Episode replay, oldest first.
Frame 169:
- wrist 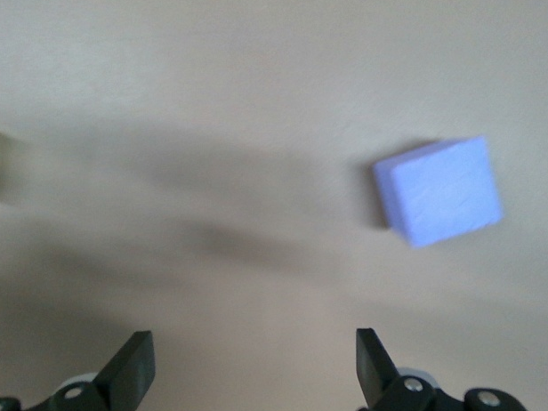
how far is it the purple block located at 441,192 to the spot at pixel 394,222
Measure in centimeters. roughly 4.9 cm
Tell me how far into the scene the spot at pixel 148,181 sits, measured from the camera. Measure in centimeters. roughly 30.2 cm
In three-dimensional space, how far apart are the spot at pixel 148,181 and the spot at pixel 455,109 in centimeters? roughly 26.3 cm
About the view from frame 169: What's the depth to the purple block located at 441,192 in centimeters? roughly 22.8 cm
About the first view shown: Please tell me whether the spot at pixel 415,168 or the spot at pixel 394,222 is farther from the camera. the spot at pixel 394,222
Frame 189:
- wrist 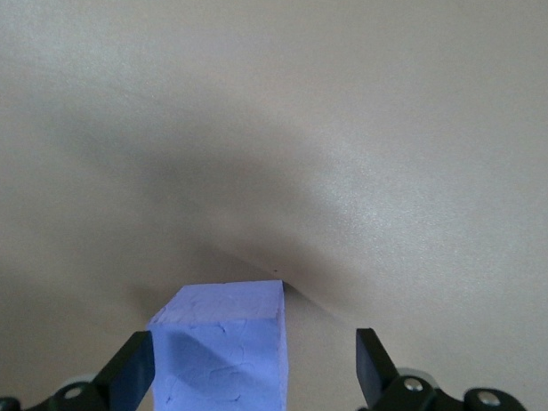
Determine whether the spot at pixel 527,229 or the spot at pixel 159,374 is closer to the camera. the spot at pixel 159,374
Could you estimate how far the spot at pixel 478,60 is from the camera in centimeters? roughly 19.2 cm
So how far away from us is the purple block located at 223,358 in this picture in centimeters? roughly 15.3 cm
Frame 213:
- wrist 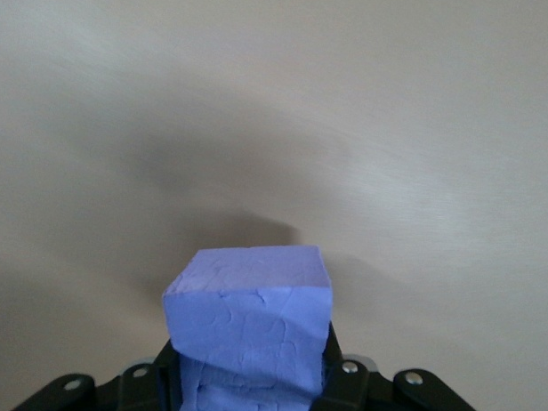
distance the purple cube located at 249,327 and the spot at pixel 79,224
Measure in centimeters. roughly 14.4 cm
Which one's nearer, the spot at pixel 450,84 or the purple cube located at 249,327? the purple cube located at 249,327
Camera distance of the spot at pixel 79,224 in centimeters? roughly 21.4 cm
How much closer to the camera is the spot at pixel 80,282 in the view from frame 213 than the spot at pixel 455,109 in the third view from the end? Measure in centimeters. 5.3 cm
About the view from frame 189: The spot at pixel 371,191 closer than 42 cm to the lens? yes
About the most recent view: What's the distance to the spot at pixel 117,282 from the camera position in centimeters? roughly 21.7 cm
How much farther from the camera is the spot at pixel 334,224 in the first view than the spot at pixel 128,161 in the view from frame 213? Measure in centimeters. 8.7 cm
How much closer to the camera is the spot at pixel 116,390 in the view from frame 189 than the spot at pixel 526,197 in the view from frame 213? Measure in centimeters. 7.8 cm
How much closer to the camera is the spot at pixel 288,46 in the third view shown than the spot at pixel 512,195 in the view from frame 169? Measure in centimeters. 8.6 cm
